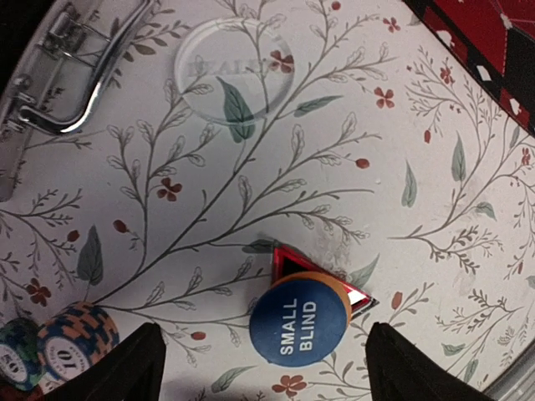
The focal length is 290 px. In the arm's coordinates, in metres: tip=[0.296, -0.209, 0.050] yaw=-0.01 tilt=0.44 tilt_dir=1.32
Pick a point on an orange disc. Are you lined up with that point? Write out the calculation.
Orange disc: at (326, 279)
Spot straight below the gripper: (258, 307)
Error right in the picture ≈ 0.034 m
Error up in the picture ≈ 0.010 m
Picture right, in the arm's axes = (cos(yaw), sin(yaw)) = (cos(-0.01), sin(-0.01)) = (1.000, -0.010)
Picture up, in the arm's axes = (-sin(yaw), cos(yaw)) = (0.010, 1.000)
Move = error right × picture right + error up × picture up = 0.034 × (1.000, -0.010) + 0.010 × (0.010, 1.000) = (0.034, 0.010) m
New position = tip + move = (0.296, -0.209) + (0.034, 0.010) = (0.330, -0.199) m
Distance to move = √(0.034² + 0.010²) = 0.035 m
Lined up (within 0.02 m)? 0.035 ≥ 0.02, so no
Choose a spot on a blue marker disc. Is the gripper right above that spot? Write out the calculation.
Blue marker disc: at (298, 323)
Spot straight below the gripper: (258, 307)
Error right in the picture ≈ 0.019 m
Error up in the picture ≈ -0.010 m
Picture right, in the arm's axes = (cos(yaw), sin(yaw)) = (cos(-0.01), sin(-0.01)) = (1.000, -0.010)
Picture up, in the arm's axes = (-sin(yaw), cos(yaw)) = (0.010, 1.000)
Move = error right × picture right + error up × picture up = 0.019 × (1.000, -0.010) + (-0.010) × (0.010, 1.000) = (0.019, -0.010) m
New position = tip + move = (0.296, -0.209) + (0.019, -0.010) = (0.315, -0.219) m
Distance to move = √(0.019² + (-0.010)²) = 0.021 m
Lined up (within 0.02 m)? 0.021 ≥ 0.02, so no
